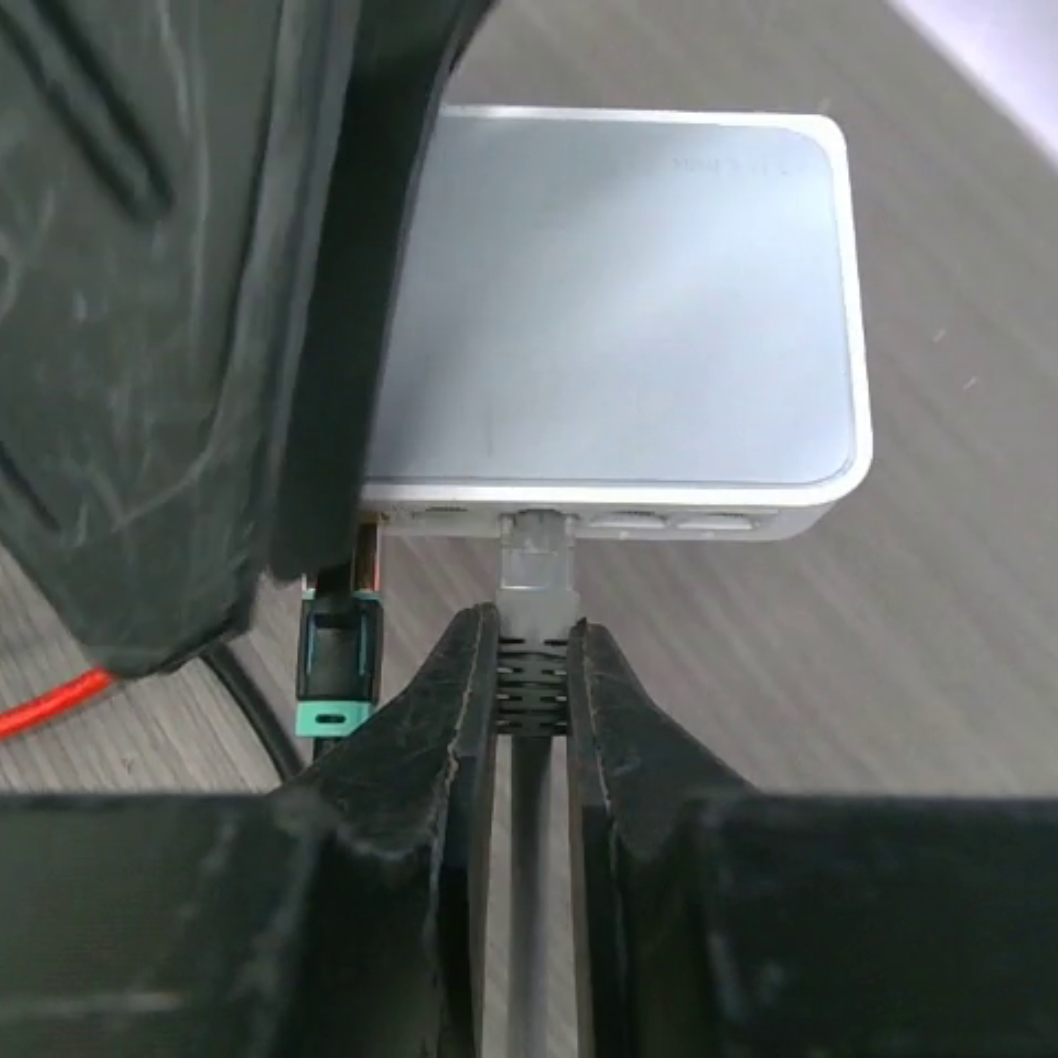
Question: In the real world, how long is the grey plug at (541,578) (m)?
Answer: approx. 0.020 meters

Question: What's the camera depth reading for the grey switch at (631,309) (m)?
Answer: approx. 0.148 meters

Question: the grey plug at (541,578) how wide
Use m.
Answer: approx. 0.011 meters

